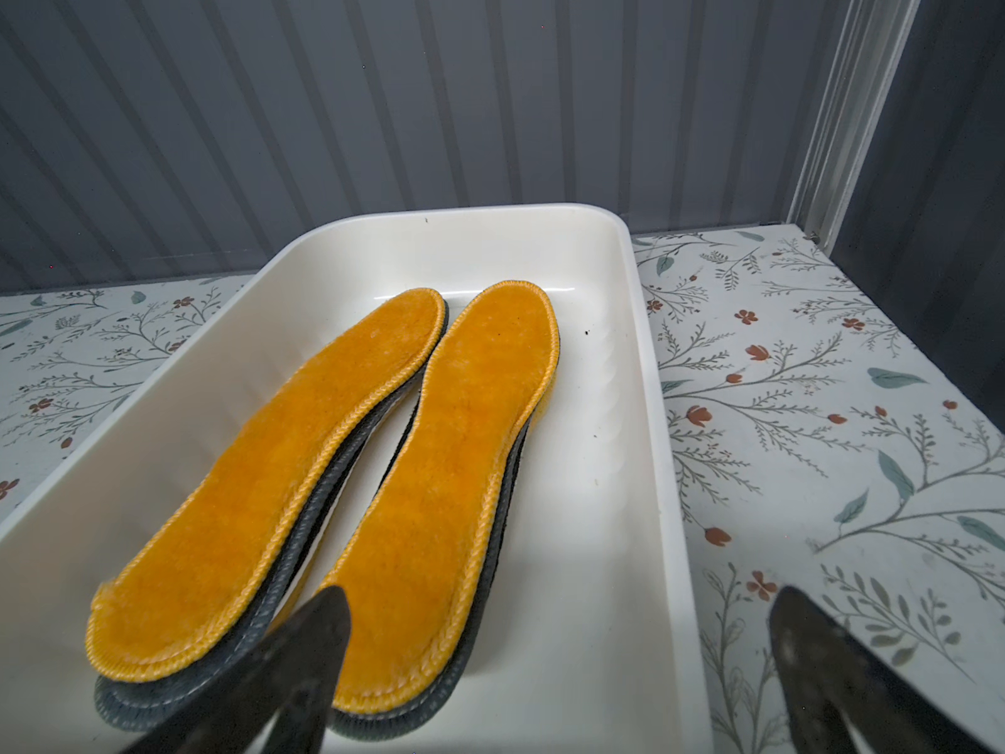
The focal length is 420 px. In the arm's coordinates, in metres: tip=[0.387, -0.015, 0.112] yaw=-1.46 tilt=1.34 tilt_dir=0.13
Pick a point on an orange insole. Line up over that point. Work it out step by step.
Orange insole: at (174, 601)
Going straight down, the gripper lands at: (578, 734)
Error right in the picture ≈ -0.158 m
Error up in the picture ≈ 0.031 m
Picture right, in the arm's axes = (cos(yaw), sin(yaw)) = (cos(-1.46), sin(-1.46)) = (0.111, -0.994)
Picture up, in the arm's axes = (-sin(yaw), cos(yaw)) = (0.994, 0.111)
Move = error right · picture right + error up · picture up = -0.158 · (0.111, -0.994) + 0.031 · (0.994, 0.111) = (0.013, 0.160) m
Goal = tip + move = (0.387, -0.015) + (0.013, 0.160) = (0.400, 0.145) m
Distance to move = √(0.013² + 0.160²) = 0.161 m
Lined up before moving (within 0.02 m)? 0.161 ≥ 0.02, so no
